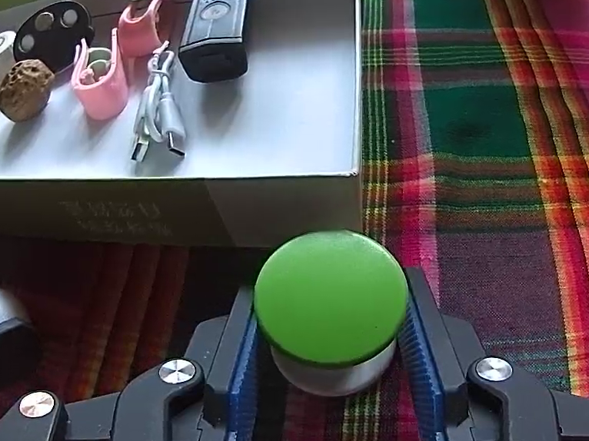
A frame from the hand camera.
> To get to the green knob, does the box at [304, 116] need to travel up or down in the frame?
Down
> Would the green knob turn out too wide for fingers spreading to 53 mm? True or false?
False
> Versus the green knob, is the box at [304, 116] closer or farther in camera depth?
Farther
